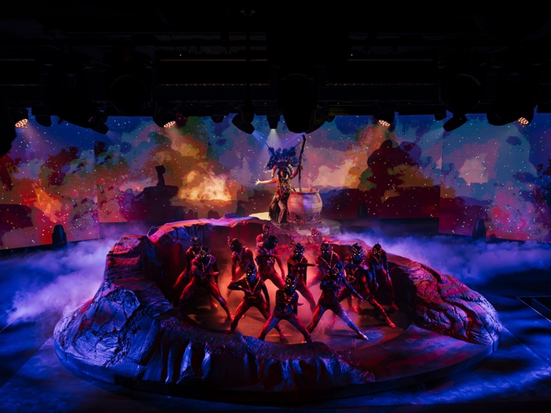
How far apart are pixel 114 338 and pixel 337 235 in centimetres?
670

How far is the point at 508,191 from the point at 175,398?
9.64m

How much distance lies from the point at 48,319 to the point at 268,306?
10.8 feet

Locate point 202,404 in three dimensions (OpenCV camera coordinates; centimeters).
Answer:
(-70, 192, 430)

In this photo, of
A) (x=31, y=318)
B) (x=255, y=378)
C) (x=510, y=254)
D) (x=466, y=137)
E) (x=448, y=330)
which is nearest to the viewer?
(x=255, y=378)

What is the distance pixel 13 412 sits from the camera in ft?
14.0

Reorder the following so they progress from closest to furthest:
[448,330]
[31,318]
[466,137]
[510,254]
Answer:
[448,330], [31,318], [510,254], [466,137]

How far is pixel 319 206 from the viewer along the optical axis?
32.2 ft

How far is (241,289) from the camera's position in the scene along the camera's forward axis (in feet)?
18.9

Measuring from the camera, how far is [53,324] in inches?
252

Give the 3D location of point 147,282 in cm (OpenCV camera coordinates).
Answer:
(-157, 93, 547)

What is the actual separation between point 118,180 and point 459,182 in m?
9.59

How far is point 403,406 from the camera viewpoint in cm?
421

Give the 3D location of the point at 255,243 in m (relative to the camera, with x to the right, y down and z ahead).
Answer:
(-0.40, 0.74, 8.75)

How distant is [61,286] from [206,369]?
15.5 feet

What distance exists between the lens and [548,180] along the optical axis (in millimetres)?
10126

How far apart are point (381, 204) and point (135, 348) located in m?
10.1

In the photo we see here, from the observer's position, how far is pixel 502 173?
1097 centimetres

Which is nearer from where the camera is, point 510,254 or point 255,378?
point 255,378

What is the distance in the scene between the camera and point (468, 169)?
11700mm

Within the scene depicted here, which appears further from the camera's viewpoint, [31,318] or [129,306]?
[31,318]

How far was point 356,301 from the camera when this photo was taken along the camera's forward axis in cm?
672

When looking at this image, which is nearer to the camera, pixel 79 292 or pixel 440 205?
pixel 79 292
